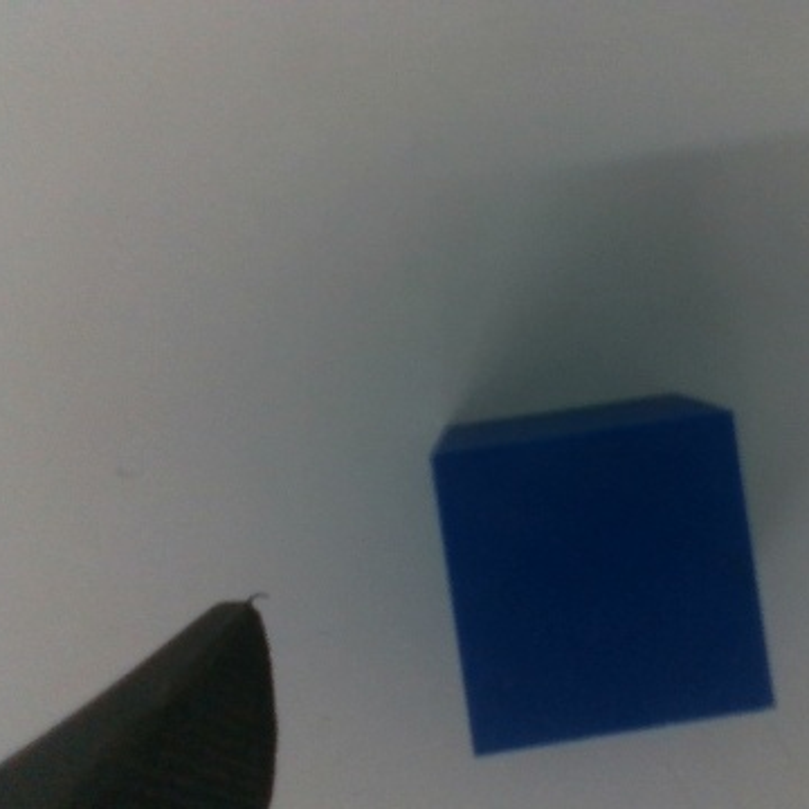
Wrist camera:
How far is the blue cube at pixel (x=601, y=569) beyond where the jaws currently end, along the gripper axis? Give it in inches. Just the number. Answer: 1.4
